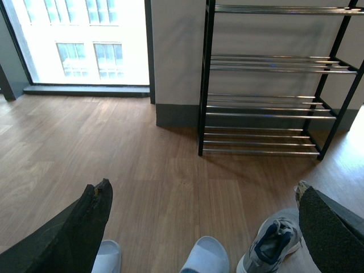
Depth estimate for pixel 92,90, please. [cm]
152.0cm
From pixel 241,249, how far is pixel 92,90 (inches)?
52.9in
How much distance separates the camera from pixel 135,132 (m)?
1.076m
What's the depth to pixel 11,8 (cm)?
137.7cm
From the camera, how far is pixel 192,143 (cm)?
99.6cm
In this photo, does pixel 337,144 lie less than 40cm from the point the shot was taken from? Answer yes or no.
no
